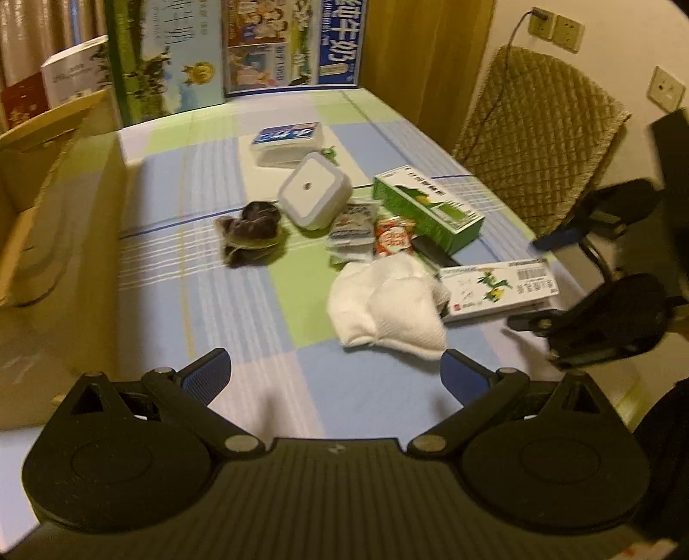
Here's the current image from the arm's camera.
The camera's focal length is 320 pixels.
measured depth of pixel column 220, row 75: 47.8 centimeters
depth at pixel column 250, row 5: 41.6 centimeters
Euclidean distance pixel column 497, row 87 to pixel column 423, row 204: 68.4 centimeters
pixel column 287, row 198 camera distance: 31.2 centimeters
camera-to-pixel column 423, row 204 distance: 30.9 centimeters
spatial distance pixel column 287, row 198 to pixel column 220, row 75: 36.9 centimeters
